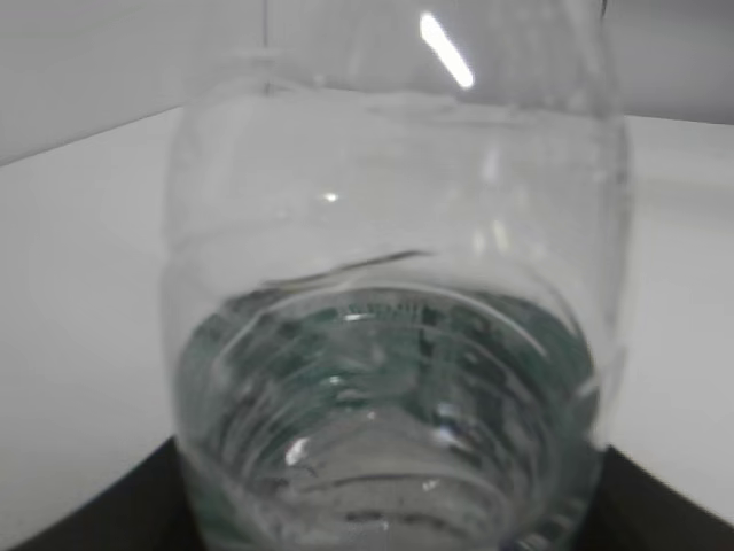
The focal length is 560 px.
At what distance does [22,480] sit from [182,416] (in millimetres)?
49

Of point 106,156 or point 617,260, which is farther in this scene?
point 106,156

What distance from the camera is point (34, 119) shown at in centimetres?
42.3

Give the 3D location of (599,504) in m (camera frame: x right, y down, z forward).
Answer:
(0.031, 0.033, 0.075)

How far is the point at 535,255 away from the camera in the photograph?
1.078 feet

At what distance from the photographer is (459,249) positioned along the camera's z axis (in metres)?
0.330

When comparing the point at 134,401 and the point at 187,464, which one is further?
the point at 134,401

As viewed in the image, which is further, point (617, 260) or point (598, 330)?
point (617, 260)

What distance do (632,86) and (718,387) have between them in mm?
456

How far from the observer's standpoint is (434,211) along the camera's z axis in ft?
1.223

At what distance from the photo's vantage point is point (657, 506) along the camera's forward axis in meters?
0.074

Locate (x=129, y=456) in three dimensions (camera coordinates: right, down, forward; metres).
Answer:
(-0.075, 0.063, 0.180)

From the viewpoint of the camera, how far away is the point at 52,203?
1.149 feet

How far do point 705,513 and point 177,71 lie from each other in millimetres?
557

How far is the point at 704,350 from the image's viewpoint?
236mm

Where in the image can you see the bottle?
(390,323)

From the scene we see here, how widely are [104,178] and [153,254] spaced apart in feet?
0.407

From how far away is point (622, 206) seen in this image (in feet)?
1.239
